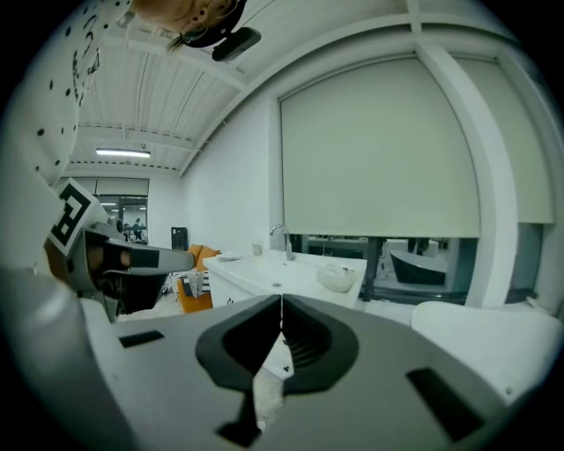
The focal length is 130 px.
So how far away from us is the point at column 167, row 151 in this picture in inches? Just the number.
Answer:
76.6
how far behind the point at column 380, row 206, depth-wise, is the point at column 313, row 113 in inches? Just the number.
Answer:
6.2
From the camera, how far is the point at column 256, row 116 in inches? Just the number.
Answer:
34.5
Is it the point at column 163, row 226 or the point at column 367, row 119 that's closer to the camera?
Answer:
point at column 367, row 119
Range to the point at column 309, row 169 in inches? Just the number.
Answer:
32.6
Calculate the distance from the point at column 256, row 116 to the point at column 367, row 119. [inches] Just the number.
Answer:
31.7
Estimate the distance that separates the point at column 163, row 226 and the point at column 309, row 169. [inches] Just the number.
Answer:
122.8
